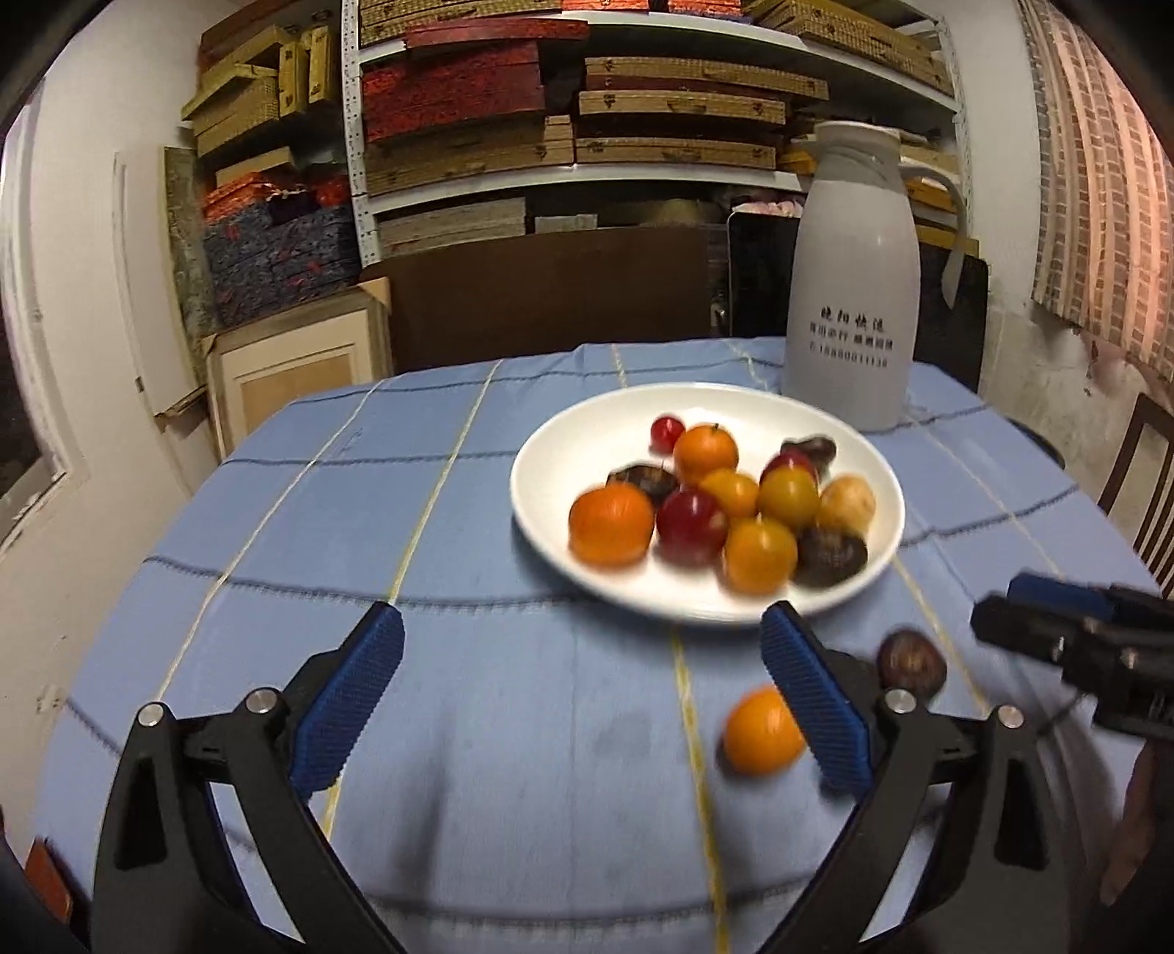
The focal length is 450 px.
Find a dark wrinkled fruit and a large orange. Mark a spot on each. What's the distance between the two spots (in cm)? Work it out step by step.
Dark wrinkled fruit: at (829, 555), depth ~ 20.4 cm
Large orange: at (613, 518), depth ~ 22.9 cm
Gap across the image ~ 11.2 cm
Depth gap = 22.9 - 20.4 = 2.5 cm
Straight-line distance = sqrt(gap across the image**2 + depth gap**2) = sqrt(11.2**2 + 2.5**2) = 11.5 cm
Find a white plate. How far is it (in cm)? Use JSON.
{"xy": [601, 435], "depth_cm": 35.7}
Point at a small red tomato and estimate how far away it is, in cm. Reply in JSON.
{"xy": [666, 428], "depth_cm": 33.3}
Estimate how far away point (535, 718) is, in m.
0.182
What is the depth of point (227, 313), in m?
1.046
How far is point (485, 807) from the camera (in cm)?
14.6
